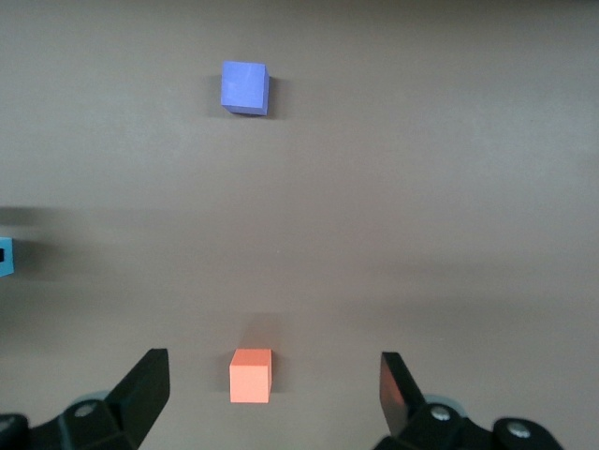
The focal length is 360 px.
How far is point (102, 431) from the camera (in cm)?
9.9
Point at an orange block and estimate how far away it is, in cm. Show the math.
Location: (250, 369)
Edges: (250, 349), (250, 402)
Apparent span = 402 − 349 = 53 px
True span ≈ 8.3 cm
Distance = focal length × true span ÷ apparent span = 360 × 8.3 ÷ 53 = 56.4 cm
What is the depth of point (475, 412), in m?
0.64
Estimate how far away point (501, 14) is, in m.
0.55
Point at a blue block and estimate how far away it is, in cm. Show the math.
Location: (244, 88)
Edges: (222, 87), (268, 89)
Apparent span = √((268 − 222)² + (89 − 87)²) = 46 px
True span ≈ 6.3 cm
Distance = focal length × true span ÷ apparent span = 360 × 6.3 ÷ 46 = 49.3 cm
